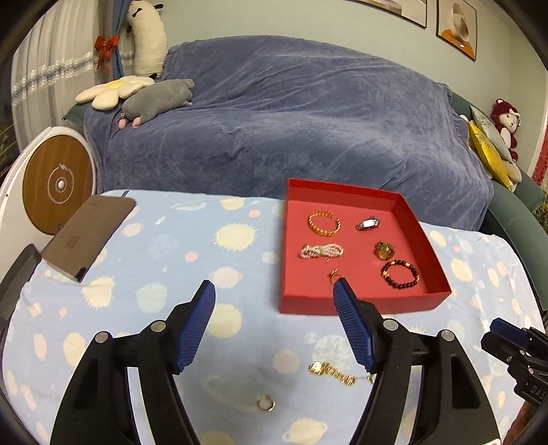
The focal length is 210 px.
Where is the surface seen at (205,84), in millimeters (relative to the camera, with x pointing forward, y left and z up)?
(1030, 430, 895)

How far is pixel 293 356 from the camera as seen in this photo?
0.666ft

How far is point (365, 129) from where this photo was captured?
0.85 meters

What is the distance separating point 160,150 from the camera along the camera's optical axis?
0.75 metres

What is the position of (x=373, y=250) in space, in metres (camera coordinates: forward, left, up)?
(0.329, -0.164, -0.033)

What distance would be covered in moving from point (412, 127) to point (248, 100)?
3.047 feet

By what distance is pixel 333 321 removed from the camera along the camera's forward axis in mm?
237

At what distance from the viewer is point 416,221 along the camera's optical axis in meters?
0.32

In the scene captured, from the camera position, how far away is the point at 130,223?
0.33 metres

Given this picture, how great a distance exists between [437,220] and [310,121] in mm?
750

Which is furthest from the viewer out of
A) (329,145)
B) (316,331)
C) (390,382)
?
(329,145)

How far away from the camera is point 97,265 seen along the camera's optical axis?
0.25 m

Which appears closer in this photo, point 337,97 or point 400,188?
point 400,188

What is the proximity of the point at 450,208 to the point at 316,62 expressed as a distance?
1.04 metres

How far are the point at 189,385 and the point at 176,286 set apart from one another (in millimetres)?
132

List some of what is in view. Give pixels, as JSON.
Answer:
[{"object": "chain", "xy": [334, 374]}]

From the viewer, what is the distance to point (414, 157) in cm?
73.6

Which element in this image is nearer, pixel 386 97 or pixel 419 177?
pixel 419 177
